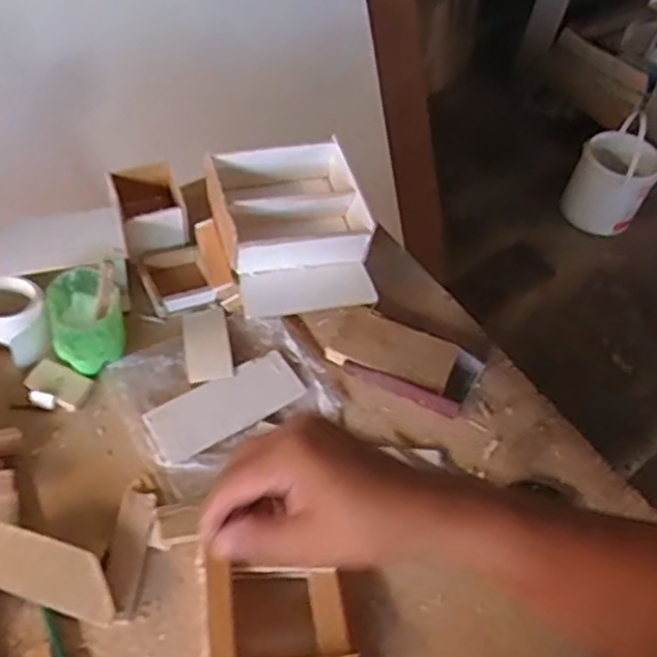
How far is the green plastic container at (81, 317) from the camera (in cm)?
59.8
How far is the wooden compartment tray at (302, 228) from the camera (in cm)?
69.0
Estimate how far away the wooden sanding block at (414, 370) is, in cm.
63.5
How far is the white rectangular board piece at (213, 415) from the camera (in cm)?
60.1
